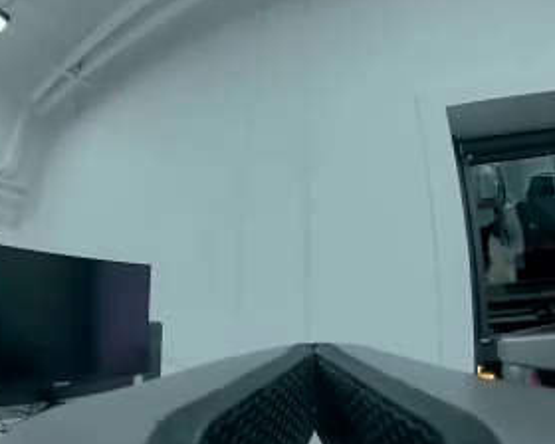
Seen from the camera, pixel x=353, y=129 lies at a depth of 115 centimetres.
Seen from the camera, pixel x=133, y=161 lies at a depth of 198 centimetres.
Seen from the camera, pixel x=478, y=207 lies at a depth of 105 centimetres.
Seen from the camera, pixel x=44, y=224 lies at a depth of 274 centimetres.
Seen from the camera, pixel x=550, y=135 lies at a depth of 91 centimetres.
